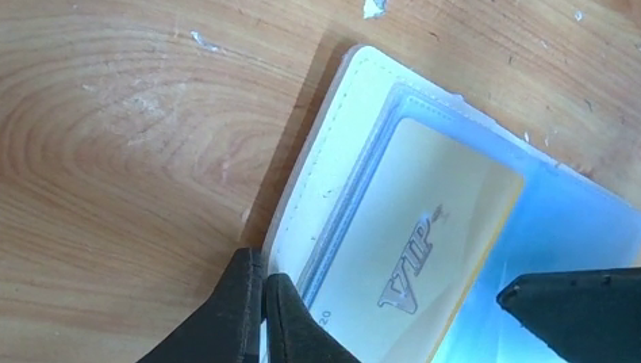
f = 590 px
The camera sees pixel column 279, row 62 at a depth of 5.5 inches.
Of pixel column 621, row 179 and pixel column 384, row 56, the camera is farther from pixel column 621, row 179.
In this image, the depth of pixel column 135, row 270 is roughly 5.3 inches.
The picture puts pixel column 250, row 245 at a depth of 5.9 inches.
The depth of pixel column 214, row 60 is 5.1 inches.
